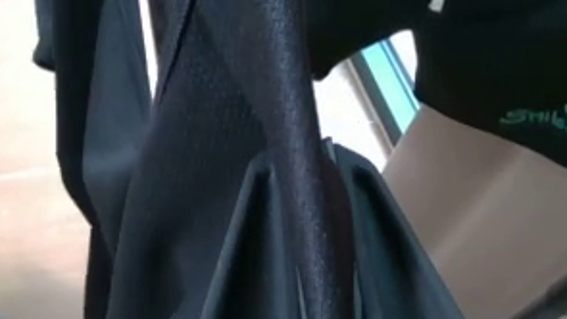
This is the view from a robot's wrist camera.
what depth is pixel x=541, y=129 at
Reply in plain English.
73.3 centimetres, roughly.

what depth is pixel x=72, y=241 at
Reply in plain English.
122.0 centimetres, roughly.

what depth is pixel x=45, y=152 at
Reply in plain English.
131.1 centimetres, roughly.

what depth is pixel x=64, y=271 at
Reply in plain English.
118.3 centimetres, roughly.

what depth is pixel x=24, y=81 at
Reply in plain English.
139.5 centimetres, roughly.

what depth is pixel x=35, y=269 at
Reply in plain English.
117.1 centimetres, roughly.

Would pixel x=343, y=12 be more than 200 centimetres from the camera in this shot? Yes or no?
no

